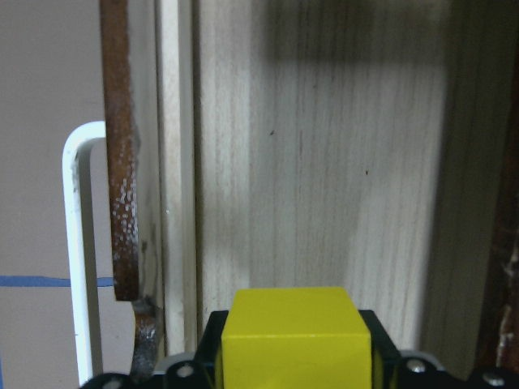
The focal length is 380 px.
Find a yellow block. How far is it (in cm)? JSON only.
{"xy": [298, 338], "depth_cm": 12.7}
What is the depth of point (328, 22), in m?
0.19
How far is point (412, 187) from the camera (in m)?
0.21
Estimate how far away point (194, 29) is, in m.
0.18
